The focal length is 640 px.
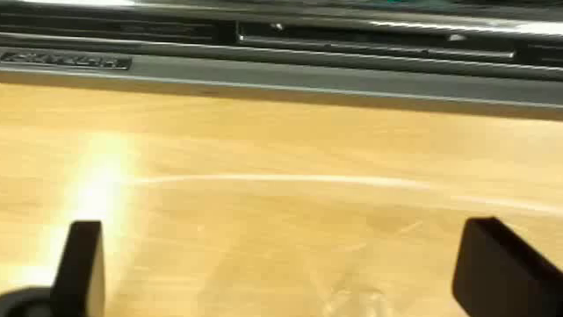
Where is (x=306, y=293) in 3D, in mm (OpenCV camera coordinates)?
(19, 105, 503)

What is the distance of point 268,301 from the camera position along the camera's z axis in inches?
19.89

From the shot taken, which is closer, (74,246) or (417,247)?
(74,246)

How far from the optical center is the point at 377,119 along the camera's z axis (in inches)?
17.38

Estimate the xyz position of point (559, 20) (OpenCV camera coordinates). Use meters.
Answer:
(0.166, -0.082, 0.436)

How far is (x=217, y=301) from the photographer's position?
50.7 centimetres

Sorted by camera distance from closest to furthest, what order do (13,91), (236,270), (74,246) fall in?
(74,246) < (13,91) < (236,270)

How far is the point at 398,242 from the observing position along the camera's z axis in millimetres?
489

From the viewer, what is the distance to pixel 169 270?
49.9cm

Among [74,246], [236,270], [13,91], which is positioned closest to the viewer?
[74,246]

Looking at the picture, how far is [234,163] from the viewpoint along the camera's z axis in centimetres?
45.4

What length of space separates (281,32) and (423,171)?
0.137 meters

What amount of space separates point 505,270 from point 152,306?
0.406m

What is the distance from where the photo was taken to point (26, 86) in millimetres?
412

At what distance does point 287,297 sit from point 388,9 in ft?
0.727

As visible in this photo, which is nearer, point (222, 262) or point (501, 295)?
point (501, 295)

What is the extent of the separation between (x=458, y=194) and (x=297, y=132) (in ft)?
0.405

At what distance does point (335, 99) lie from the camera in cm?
43.6

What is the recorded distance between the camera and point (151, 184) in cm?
45.9

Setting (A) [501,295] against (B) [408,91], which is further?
(B) [408,91]

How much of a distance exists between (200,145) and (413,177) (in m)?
0.149

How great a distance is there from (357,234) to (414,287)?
66mm

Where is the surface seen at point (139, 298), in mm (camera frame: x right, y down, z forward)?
(-115, 114, 508)
